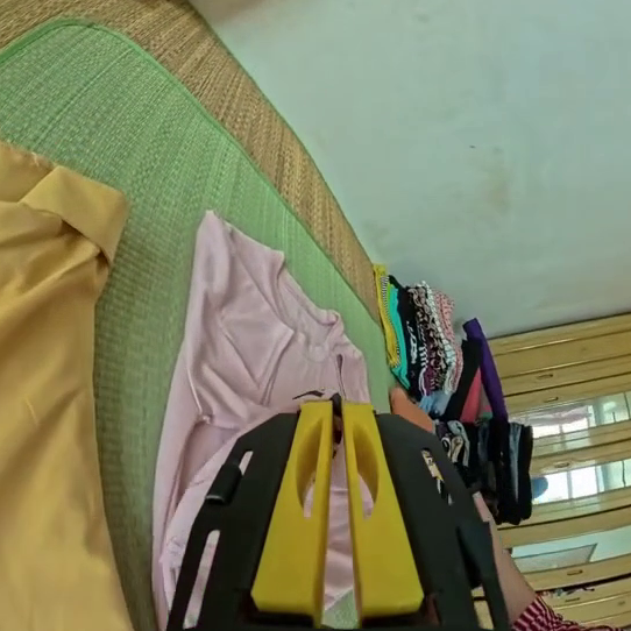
Depth of point (595,383) from the viewer?
(A) 121 cm (B) 212 cm
(A) 121 cm
What is the distance between point (242,501) and point (595,383), measured point to point?
(A) 82 cm (B) 121 cm (C) 179 cm (D) 266 cm
(C) 179 cm
what's the gap in depth from point (267,604) to point (331,167)
(A) 19 cm (B) 140 cm (C) 71 cm (D) 36 cm
(C) 71 cm
how much deeper in the frame is point (260,345) than point (111,376)
(A) 17 cm (B) 12 cm
(A) 17 cm
hey which is further back, point (203,288) or point (242,501)
(A) point (203,288) (B) point (242,501)
(A) point (203,288)
